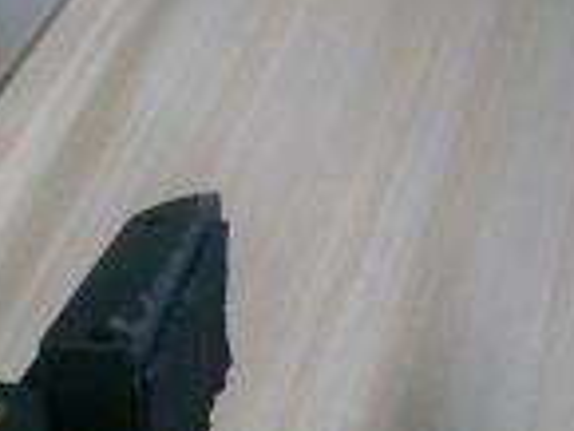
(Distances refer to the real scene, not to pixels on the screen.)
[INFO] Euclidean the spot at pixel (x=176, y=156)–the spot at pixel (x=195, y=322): 0.120 m
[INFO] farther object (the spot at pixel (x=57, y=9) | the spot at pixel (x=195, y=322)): the spot at pixel (x=57, y=9)
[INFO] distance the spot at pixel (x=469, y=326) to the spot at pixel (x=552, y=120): 0.064 m
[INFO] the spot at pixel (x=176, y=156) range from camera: 0.204 m
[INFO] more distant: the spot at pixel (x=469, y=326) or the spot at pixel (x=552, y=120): the spot at pixel (x=552, y=120)
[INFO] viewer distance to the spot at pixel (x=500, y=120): 0.211 m
